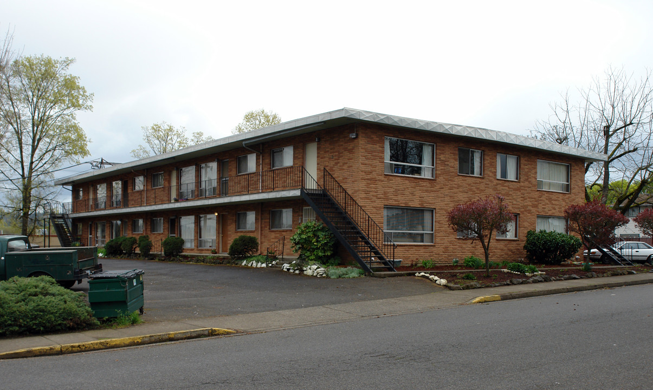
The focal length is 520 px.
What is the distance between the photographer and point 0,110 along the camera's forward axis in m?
31.0

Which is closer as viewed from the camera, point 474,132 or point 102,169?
point 474,132

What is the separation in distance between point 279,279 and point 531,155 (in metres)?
14.6

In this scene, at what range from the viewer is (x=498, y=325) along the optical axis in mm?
9391

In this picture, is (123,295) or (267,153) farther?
(267,153)

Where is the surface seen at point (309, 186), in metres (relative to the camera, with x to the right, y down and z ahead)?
(-0.70, -0.37, 21.50)

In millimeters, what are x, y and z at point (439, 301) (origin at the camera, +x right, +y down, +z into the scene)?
(2877, 2705, 13172)

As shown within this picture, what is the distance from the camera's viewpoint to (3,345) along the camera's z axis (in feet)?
26.1

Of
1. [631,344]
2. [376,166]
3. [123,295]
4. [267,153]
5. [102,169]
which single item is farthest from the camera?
[102,169]

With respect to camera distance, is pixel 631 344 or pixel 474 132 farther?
pixel 474 132

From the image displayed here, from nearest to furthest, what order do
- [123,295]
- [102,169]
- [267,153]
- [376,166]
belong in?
[123,295]
[376,166]
[267,153]
[102,169]

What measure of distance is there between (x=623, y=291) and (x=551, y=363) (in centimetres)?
1068

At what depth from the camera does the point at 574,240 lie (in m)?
23.5

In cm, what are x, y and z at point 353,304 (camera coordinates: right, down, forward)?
(66, 267, 1267)

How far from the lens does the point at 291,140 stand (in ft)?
74.1

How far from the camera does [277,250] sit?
22.9 m

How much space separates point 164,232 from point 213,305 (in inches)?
765

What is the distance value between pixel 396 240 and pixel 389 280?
3966 mm

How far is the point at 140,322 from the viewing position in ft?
31.8

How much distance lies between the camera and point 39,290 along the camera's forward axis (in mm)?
9219

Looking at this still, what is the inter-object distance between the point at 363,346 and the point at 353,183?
12111mm

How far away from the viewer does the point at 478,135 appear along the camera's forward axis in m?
22.0

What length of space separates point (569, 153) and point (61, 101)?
112ft
